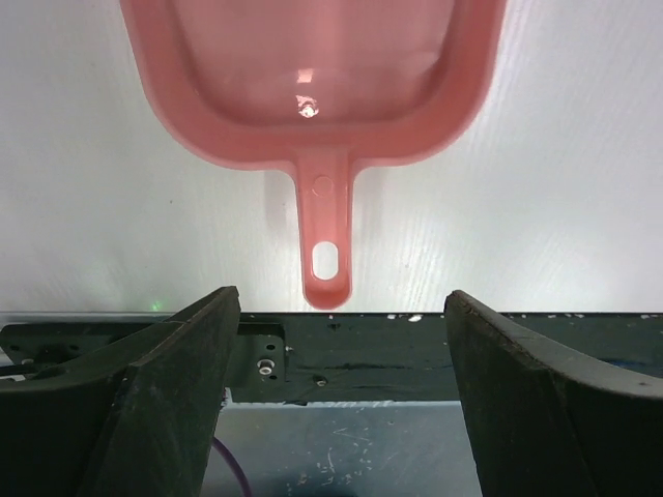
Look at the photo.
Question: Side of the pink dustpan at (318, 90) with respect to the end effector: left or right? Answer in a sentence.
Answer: To reach the pink dustpan at (318, 90), the hand has to go left.

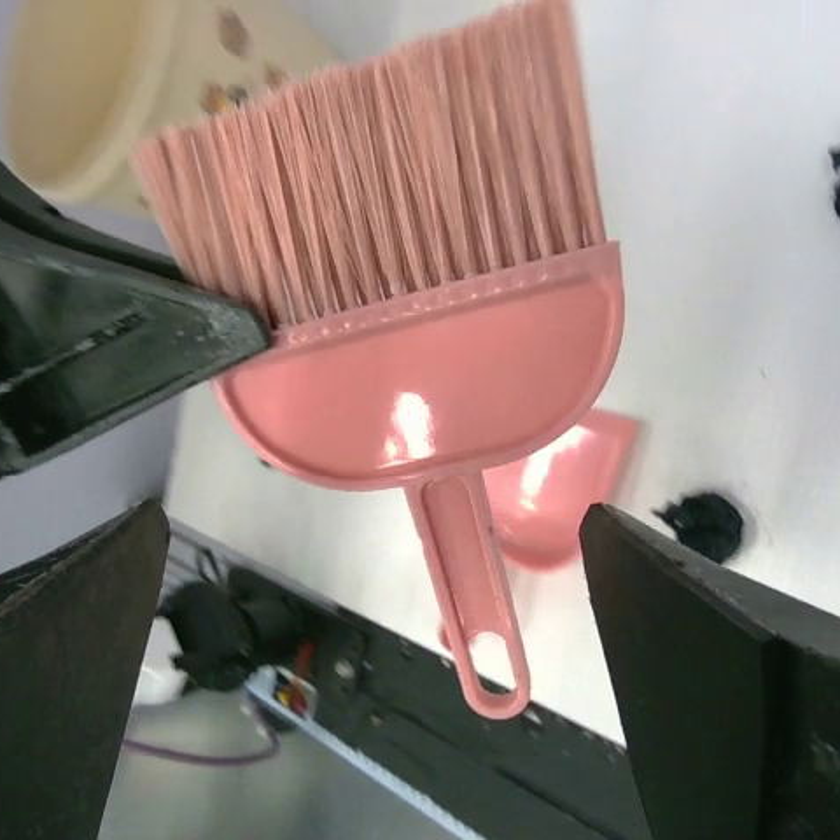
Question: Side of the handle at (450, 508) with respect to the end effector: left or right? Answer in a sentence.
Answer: To reach the handle at (450, 508), the hand has to go right.

